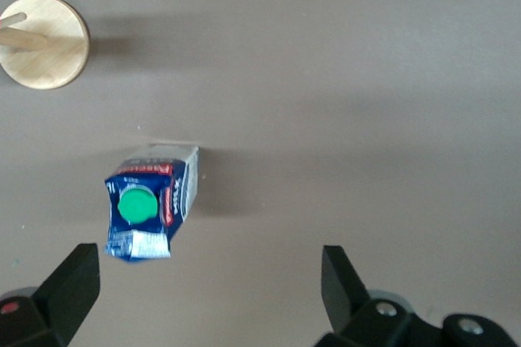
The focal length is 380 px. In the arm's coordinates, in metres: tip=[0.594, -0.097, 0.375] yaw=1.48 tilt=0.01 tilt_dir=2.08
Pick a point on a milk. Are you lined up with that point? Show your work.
Milk: at (150, 204)
Where the gripper would land: (224, 146)
Offset right in the image ≈ -0.065 m
Offset up in the image ≈ -0.026 m
Image right, in the arm's axes = (cos(yaw), sin(yaw)) = (cos(1.48), sin(1.48)) = (0.091, 0.996)
Image up, in the arm's axes = (-sin(yaw), cos(yaw)) = (-0.996, 0.091)
Move = offset right · image right + offset up · image up = -0.065 · (0.091, 0.996) + (-0.026) · (-0.996, 0.091) = (0.020, -0.067) m
Target = tip + move = (0.594, -0.097) + (0.020, -0.067) = (0.614, -0.164) m
Length of the move = √(0.020² + (-0.067)²) = 0.070 m
Lined up (within 0.02 m)? 0.070 ≥ 0.02, so no
